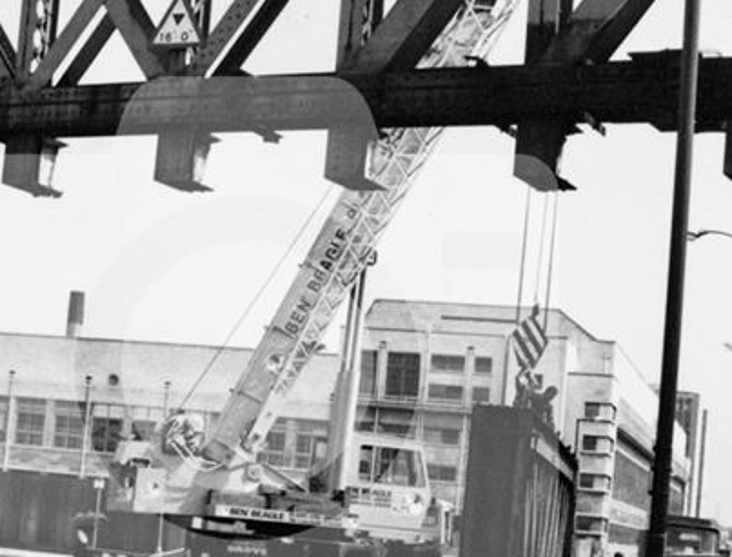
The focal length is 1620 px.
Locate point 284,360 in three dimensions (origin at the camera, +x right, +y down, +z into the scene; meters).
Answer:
(-1.57, 1.57, 31.02)

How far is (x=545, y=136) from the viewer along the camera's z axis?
13969mm

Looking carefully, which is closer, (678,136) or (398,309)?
(678,136)

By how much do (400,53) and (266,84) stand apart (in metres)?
1.25

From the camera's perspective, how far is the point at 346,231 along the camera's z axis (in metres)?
29.8

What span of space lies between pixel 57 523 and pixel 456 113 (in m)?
42.7

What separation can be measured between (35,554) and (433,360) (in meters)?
27.0

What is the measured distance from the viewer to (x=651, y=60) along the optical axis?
1347 centimetres

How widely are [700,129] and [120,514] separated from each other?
104 ft

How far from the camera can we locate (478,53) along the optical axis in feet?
98.0

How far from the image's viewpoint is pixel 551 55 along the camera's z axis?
1395 centimetres

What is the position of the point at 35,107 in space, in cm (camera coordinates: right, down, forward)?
(-316, -163, 1542)

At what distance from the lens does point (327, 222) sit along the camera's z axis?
29.9 metres

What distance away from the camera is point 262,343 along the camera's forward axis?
31.1 m

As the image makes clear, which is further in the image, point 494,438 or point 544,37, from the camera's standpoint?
point 494,438

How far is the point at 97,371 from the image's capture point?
240 ft

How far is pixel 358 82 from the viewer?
564 inches

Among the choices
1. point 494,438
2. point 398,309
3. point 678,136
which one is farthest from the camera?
point 398,309

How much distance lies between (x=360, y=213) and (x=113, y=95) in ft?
48.8

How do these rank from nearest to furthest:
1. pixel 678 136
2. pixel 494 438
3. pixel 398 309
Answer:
pixel 678 136, pixel 494 438, pixel 398 309

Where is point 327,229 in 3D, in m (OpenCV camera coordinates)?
(-0.71, -0.89, 29.94)

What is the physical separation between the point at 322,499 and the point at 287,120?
12320mm
